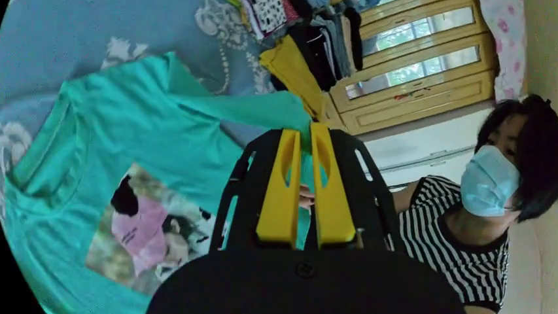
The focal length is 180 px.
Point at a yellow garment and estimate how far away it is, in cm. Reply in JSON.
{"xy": [287, 63], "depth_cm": 98.9}
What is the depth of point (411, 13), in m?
1.54
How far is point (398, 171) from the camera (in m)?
2.72
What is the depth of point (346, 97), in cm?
238.0
